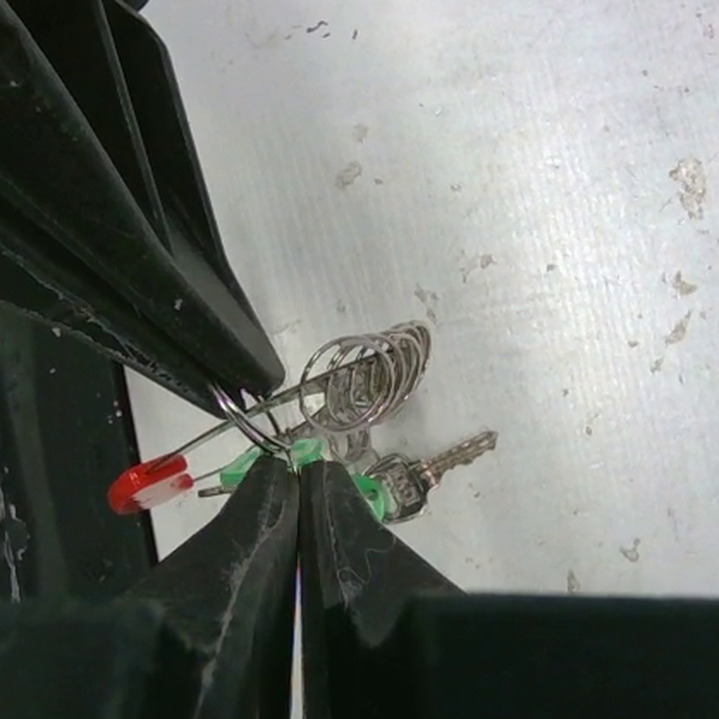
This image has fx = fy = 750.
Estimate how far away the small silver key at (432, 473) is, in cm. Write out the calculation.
True size: about 4.2 cm
Opposite edges: (390, 491), (494, 447)
Size in pixels = sqrt((494 - 390)^2 + (491 - 447)^2) = 113 px
Depth = focal length * true size / size in pixels = 750 * 4.2 / 113 = 27.9 cm
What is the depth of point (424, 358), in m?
0.28
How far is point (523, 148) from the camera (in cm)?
27.6
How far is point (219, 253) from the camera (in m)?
0.15
